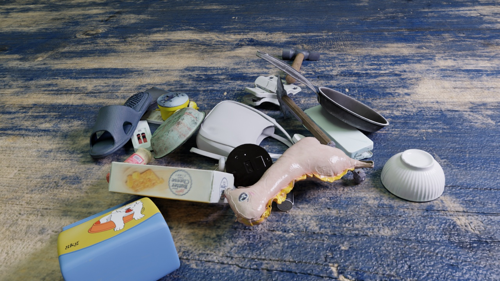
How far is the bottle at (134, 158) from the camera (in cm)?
78.1
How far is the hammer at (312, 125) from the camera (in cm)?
80.7
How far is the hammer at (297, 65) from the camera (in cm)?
113.3
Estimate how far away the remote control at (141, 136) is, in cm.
90.3
